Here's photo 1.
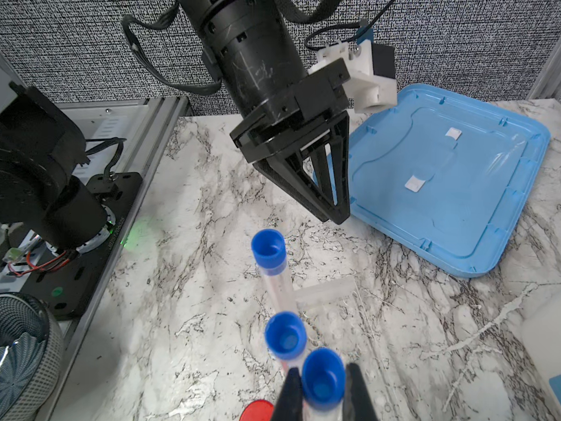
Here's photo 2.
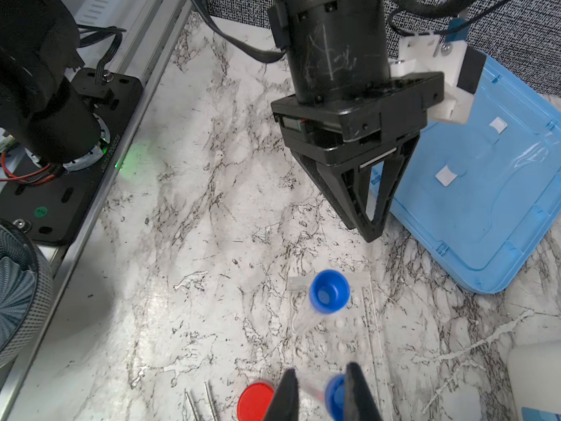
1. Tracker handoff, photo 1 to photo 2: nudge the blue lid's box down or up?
up
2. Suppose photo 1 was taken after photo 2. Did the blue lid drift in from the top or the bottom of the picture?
the top
